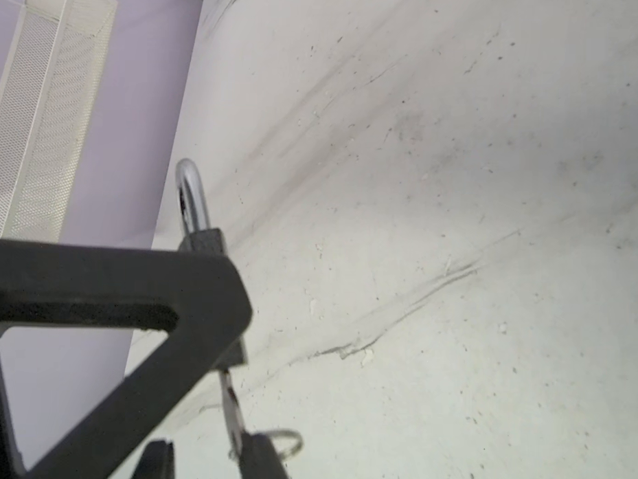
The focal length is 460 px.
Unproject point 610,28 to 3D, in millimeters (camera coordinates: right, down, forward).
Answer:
(115, -82, 218)

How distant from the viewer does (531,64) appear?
0.24 meters

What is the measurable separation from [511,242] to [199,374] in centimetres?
17.7

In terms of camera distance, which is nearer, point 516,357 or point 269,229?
point 516,357

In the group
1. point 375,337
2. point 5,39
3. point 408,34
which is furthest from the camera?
point 5,39

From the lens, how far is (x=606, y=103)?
8.39 inches

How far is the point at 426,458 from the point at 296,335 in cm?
11.1

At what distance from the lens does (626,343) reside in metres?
0.19

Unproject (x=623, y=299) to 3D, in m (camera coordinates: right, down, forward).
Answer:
(0.102, 0.018, 0.197)

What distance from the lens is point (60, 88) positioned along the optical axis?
0.41 metres

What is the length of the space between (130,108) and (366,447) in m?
0.53

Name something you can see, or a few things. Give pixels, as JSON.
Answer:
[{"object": "key", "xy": [231, 403]}]

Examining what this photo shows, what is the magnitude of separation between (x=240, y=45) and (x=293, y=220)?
250mm

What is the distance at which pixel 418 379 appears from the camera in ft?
0.82

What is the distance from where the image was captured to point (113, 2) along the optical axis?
0.47 metres

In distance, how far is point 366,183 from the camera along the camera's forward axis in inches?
12.02

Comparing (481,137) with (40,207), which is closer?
(481,137)

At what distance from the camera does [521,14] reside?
0.25 m
